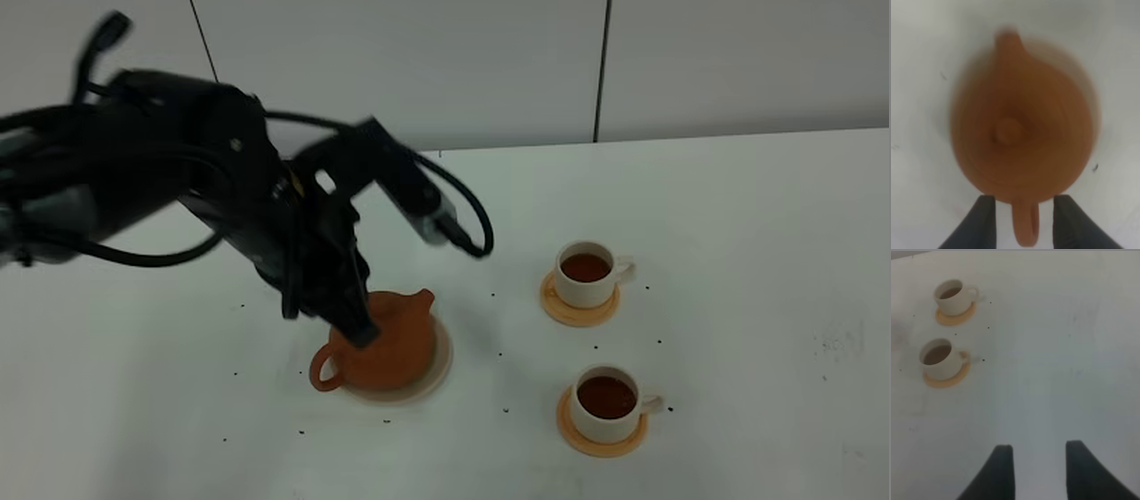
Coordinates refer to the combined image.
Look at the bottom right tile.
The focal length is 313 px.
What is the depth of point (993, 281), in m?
0.626
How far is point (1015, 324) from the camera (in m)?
0.541
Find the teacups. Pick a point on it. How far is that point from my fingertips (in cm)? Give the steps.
Where the fingertips would meet: pixel (1035, 458), depth ≈ 12.0 cm
Teacups: pixel (939, 358), depth ≈ 49.7 cm
Ahead = object depth - fingertip depth = 49.7 - 12.0 = 37.7 cm
Right of the fingertips ≈ -13.7 cm
Down from the fingertips ≈ -6.1 cm
Distance = √(ahead² + right² + down²) = √(37.7² + (-13.7)² + (-6.1)²) = 40.6 cm
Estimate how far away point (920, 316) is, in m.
0.594
